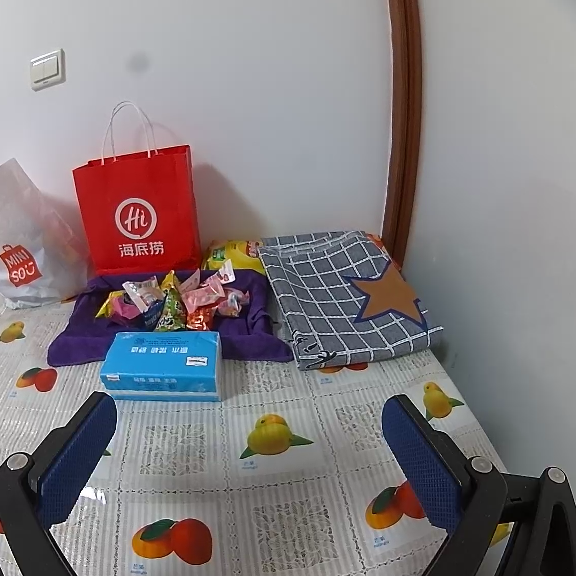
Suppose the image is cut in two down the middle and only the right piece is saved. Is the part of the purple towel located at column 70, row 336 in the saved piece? No.
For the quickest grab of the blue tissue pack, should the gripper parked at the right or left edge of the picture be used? Left.
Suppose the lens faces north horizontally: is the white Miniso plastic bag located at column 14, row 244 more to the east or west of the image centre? West.
